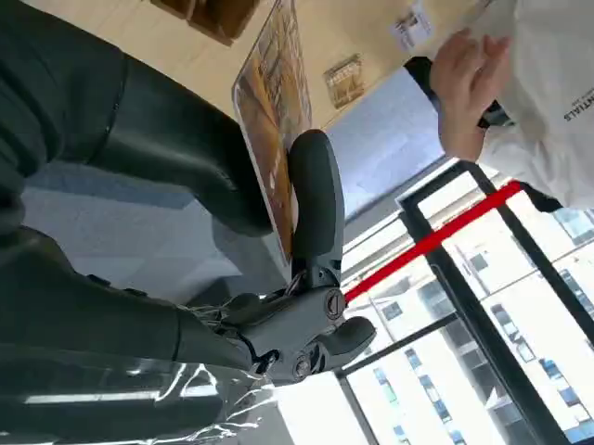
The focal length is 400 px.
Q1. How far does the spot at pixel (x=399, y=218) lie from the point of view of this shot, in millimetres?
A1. 3730

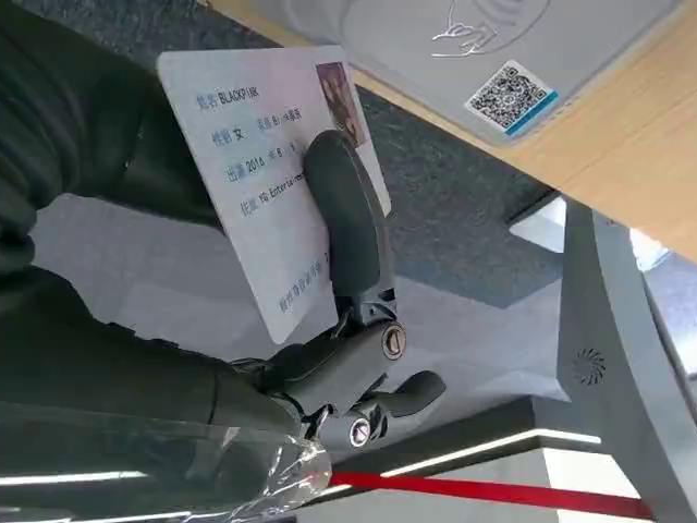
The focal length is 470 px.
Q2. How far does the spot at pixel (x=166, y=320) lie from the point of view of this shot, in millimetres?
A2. 1853

